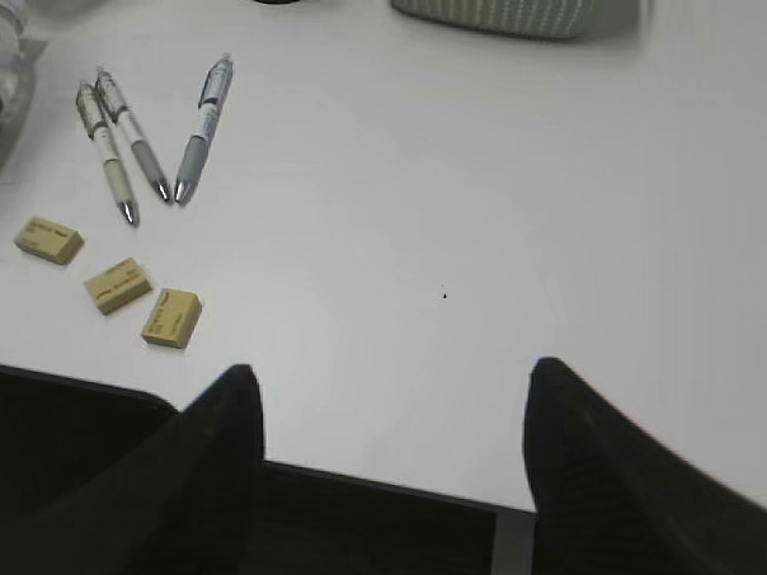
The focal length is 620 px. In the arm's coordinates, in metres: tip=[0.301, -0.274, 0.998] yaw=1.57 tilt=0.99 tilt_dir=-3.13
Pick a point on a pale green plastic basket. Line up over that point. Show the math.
Pale green plastic basket: pixel (518, 18)
Where the gripper would land: (401, 569)
Error right in the image ~ 0.095 m
Error up in the image ~ 0.373 m
Image right, in the arm's axes = (cos(yaw), sin(yaw)) = (cos(1.57), sin(1.57)) = (0.001, 1.000)
Image up, in the arm's axes = (-sin(yaw), cos(yaw)) = (-1.000, 0.001)
Move = error right * image right + error up * image up = 0.095 * (0.001, 1.000) + 0.373 * (-1.000, 0.001) = (-0.373, 0.095) m
Target = tip + move = (0.301, -0.274) + (-0.373, 0.095) = (-0.072, -0.179) m
Length of the move = sqrt((-0.373)**2 + 0.095**2) = 0.385 m
Lined up already (within 0.02 m)? 0.385 >= 0.02, so no
